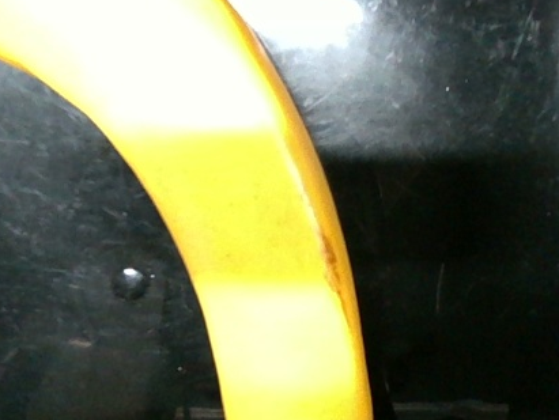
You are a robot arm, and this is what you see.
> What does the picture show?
A close-up of a smooth, curved yellow object against a dark, scuffed, shiny surface.
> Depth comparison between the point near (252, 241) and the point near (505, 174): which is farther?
the point near (505, 174)
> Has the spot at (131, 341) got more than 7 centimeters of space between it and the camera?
yes
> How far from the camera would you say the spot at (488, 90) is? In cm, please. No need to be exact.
approximately 13 centimeters
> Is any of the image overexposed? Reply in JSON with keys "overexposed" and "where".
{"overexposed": true, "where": "mainly the top, with another bright patch at the lower part of the curved object"}
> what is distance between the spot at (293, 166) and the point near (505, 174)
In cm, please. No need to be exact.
approximately 7 centimeters
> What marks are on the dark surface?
Light scratches and scuffs
